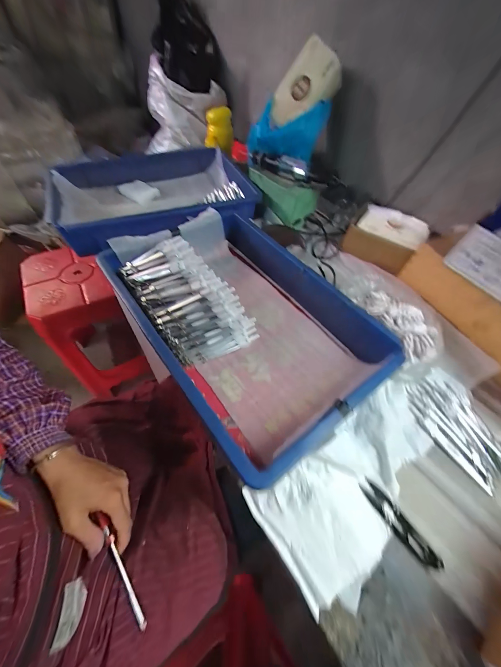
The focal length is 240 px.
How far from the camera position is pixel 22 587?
0.771ft

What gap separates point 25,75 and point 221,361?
4.406ft

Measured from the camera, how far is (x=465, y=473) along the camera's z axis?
1.034ft

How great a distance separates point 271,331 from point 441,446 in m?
0.287

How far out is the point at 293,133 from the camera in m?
0.536

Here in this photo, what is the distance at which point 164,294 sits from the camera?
36.4 cm

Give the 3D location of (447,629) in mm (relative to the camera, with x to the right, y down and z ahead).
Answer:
(196, 294, 240)

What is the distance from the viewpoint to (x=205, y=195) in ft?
1.972

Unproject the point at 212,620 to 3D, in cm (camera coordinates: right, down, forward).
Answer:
(-9.0, 67.0, 56.5)

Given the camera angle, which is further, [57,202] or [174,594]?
[57,202]

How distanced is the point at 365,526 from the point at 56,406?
40.8cm

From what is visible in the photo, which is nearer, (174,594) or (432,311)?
(174,594)

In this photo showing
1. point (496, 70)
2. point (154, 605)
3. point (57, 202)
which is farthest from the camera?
point (57, 202)

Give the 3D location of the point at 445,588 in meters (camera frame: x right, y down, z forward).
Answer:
(0.206, 0.269, 0.254)

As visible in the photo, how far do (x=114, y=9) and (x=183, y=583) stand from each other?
1.916 m

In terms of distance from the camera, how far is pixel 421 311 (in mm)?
398

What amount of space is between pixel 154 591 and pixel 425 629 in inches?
11.52

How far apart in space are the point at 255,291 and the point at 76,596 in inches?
18.14

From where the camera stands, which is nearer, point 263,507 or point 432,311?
point 263,507

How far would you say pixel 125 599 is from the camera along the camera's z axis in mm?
286

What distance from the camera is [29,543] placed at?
25.5cm

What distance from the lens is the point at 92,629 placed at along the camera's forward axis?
0.859ft

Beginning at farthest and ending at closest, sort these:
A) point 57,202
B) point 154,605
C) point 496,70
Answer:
point 57,202 → point 496,70 → point 154,605
